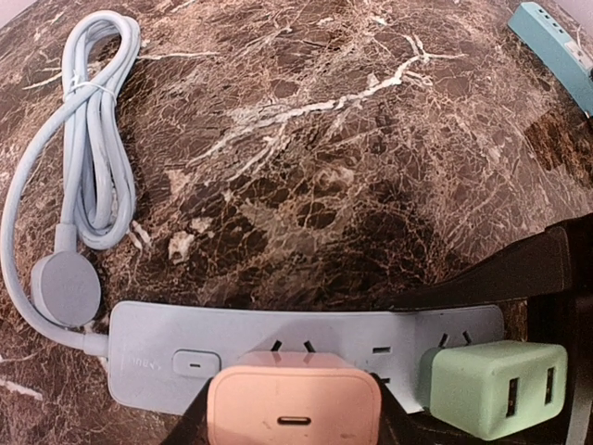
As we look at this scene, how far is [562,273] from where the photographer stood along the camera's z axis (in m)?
0.072

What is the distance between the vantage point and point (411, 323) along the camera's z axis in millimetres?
118

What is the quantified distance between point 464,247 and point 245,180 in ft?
0.414

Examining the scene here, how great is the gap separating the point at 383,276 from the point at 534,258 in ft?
0.263

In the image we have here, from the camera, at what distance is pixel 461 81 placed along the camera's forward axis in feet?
0.649

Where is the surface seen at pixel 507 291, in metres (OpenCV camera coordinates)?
(0.071, 0.022, 0.085)

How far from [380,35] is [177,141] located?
16.8cm

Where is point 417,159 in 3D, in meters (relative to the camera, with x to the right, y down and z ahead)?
(0.075, -0.037, 0.173)

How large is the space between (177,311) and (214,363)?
0.081ft

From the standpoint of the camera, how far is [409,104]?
18.6 centimetres

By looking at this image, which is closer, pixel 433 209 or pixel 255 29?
pixel 433 209

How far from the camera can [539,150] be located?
18.5cm

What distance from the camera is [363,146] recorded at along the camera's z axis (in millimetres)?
174

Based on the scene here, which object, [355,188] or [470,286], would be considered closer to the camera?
[470,286]

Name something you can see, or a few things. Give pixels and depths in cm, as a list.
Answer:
- pale blue socket strip (371,329): 11.6 cm
- round plug (66,289): 12.1 cm
- pink plug (295,409): 6.7 cm

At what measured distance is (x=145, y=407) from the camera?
10.3 centimetres

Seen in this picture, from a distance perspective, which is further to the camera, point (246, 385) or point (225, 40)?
point (225, 40)

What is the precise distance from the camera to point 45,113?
174mm
